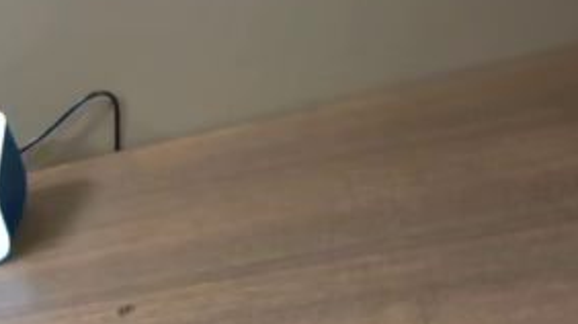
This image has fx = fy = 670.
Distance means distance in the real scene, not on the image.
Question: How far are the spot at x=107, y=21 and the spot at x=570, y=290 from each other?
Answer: Straight line: 0.419 m.

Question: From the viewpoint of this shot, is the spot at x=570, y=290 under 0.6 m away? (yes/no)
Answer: Yes.

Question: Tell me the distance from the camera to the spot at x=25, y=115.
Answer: I'd say 0.613 m.

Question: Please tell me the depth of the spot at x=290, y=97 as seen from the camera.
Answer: Roughly 0.635 m.

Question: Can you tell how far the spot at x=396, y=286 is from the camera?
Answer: It's 0.394 m away.

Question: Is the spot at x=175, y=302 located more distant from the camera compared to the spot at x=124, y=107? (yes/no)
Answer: No.

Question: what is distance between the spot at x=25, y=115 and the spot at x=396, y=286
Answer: About 0.400 m, straight-line.

